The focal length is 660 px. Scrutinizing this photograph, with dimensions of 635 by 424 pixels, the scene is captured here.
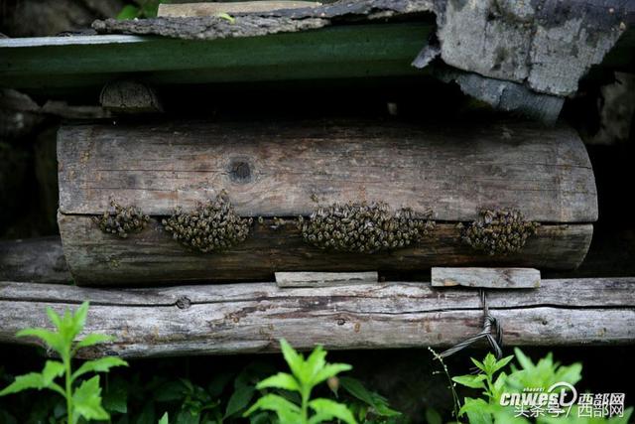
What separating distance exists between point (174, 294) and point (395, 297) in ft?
3.29

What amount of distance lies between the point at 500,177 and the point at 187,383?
1.88m

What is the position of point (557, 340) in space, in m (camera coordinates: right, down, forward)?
(1.09, 0.58, 2.99)

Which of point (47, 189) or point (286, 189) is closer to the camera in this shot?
point (286, 189)

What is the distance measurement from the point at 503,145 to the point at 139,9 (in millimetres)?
2792

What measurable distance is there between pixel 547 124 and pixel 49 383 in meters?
2.16

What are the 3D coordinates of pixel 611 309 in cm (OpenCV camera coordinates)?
(135, 45, 302)

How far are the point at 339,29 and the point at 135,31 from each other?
0.76 meters

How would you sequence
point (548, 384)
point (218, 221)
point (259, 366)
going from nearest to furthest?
point (548, 384) < point (218, 221) < point (259, 366)

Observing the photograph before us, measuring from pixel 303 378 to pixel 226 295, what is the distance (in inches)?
44.7

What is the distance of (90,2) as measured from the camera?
471cm

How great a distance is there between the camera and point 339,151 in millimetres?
2979

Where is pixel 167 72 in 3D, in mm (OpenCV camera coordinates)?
(-656, -606, 2861)

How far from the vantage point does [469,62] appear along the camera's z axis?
244cm

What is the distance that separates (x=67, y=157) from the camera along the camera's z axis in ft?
9.57

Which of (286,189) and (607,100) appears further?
(607,100)

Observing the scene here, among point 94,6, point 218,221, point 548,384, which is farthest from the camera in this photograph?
point 94,6

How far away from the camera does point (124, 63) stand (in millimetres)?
2672

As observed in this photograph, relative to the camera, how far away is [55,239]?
12.1ft

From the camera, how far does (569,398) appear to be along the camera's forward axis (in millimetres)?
3473

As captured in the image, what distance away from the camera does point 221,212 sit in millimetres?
2861

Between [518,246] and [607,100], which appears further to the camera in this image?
[607,100]

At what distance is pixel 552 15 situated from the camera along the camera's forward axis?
2.41 meters
